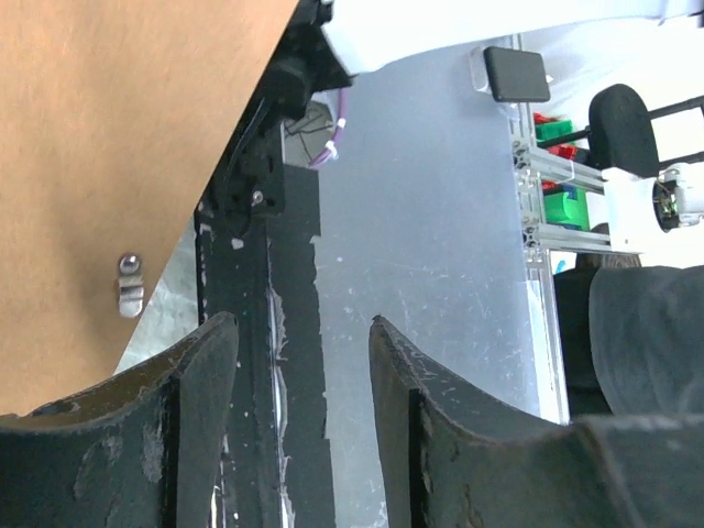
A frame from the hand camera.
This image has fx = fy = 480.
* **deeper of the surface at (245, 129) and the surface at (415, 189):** The surface at (415, 189)
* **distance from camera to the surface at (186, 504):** 3.2 inches
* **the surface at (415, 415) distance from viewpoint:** 3.0 inches
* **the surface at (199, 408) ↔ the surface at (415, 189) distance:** 19.9 inches
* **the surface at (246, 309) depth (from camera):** 15.7 inches
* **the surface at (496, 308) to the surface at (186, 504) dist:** 24.2 inches
